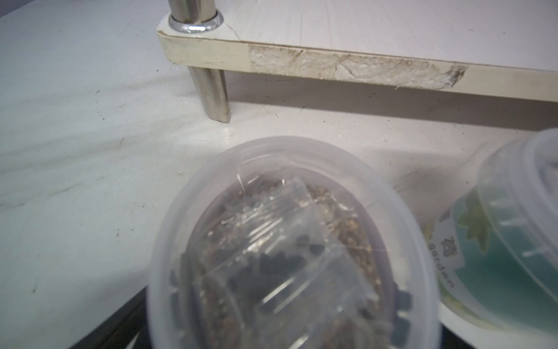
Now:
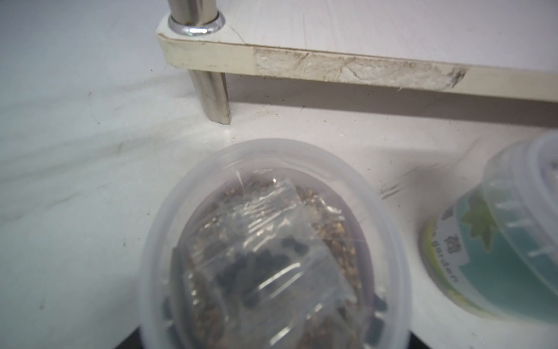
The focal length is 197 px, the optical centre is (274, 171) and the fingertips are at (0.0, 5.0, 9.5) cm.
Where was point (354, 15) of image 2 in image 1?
[353, 16]
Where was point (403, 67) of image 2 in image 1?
[399, 64]
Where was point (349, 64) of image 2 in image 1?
[344, 61]
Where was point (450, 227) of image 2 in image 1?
[446, 229]
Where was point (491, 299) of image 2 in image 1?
[489, 306]
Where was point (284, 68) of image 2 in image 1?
[279, 65]
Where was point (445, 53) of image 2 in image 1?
[443, 51]
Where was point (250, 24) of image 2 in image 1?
[248, 23]
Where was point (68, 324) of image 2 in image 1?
[58, 308]
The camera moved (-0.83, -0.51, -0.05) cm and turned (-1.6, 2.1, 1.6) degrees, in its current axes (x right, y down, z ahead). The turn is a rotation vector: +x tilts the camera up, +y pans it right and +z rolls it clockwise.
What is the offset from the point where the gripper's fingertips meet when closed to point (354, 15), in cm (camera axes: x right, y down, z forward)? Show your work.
In image 1: (353, 16)
Lens distortion: small
With the camera's turn undone = (353, 16) rotated by (1.6, -2.1, -1.6) degrees = (342, 7)
Disparity in x = 342 - 354 = -12 px
Pixels from centre = 342 - 274 = 68 px
Depth = (focal length * move right - pixels from centre * move ahead) / disparity = (197 * (-0.83) - 68 * (-0.05)) / (-12) = (-163.51 - (-3.4)) / (-12) = -160.11 / (-12) = 13.3 cm
Right of the camera ≈ 5.5 cm
Down from the camera ≈ -9.9 cm
From the fingertips = (right, down, depth) - fingertips = (5.5, -9.9, 13.3) - (0.0, 5.0, 9.5) = (5.5, -14.9, 3.8) cm
If I closed now, would that point be between the fingertips? no
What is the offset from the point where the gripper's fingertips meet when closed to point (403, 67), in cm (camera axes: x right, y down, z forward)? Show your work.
In image 1: (399, 64)
Lens distortion: small
With the camera's turn undone = (399, 64) rotated by (1.6, -2.1, -1.6) degrees = (388, 56)
Disparity in x = 388 - 403 = -15 px
Pixels from centre = 388 - 274 = 114 px
Depth = (focal length * move right - pixels from centre * move ahead) / disparity = (197 * (-0.83) - 114 * (-0.05)) / (-15) = (-163.51 - (-5.7)) / (-15) = -157.81 / (-15) = 10.5 cm
Right of the camera ≈ 6.9 cm
Down from the camera ≈ -5.3 cm
From the fingertips = (right, down, depth) - fingertips = (6.9, -5.3, 10.5) - (0.0, 5.0, 9.5) = (6.9, -10.3, 1.0) cm
If I closed now, would that point be between the fingertips? no
